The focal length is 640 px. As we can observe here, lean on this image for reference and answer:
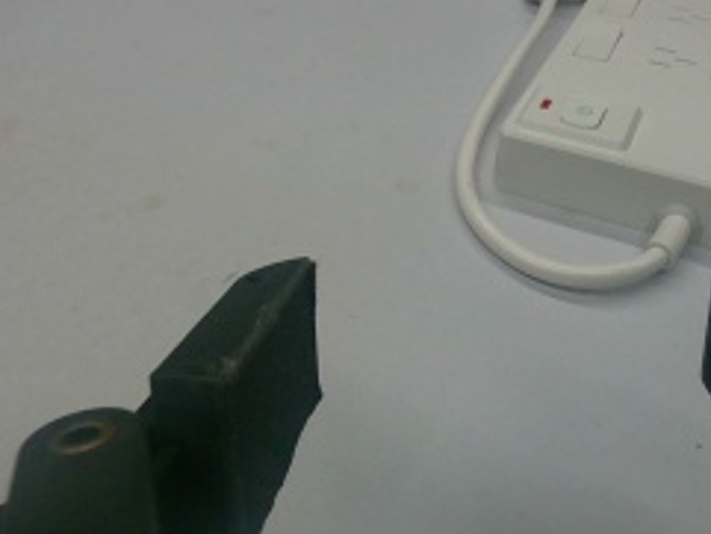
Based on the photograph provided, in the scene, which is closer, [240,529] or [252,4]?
[240,529]

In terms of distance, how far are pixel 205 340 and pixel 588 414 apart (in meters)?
0.12

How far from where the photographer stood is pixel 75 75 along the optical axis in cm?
32.1

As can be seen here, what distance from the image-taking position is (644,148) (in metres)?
0.20

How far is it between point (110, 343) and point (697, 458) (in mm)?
161

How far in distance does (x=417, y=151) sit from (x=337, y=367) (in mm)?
109

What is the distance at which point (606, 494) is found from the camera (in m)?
0.14

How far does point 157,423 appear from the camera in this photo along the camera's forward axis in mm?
68

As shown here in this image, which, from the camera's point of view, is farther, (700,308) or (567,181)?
(567,181)

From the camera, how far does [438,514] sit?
14.6 cm

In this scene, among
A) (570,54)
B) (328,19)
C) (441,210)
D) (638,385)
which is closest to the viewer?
(638,385)

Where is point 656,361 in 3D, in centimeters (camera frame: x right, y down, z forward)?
(8.4, 2.7, 16.9)

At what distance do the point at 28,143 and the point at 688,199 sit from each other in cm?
25.4

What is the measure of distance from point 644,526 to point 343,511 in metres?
0.07

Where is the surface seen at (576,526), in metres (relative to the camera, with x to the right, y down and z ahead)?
(0.050, 0.059, 0.139)

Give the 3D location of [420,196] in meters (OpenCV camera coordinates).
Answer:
(0.024, -0.026, 0.234)

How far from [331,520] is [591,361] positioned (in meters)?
0.08

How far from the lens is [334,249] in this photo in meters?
0.22

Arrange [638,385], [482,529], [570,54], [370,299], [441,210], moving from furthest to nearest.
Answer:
[570,54] > [441,210] > [370,299] > [638,385] > [482,529]

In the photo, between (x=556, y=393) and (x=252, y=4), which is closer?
(x=556, y=393)

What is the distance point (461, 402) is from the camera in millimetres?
167

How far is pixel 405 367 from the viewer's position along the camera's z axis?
0.18m

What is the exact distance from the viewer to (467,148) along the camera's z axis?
9.50 inches
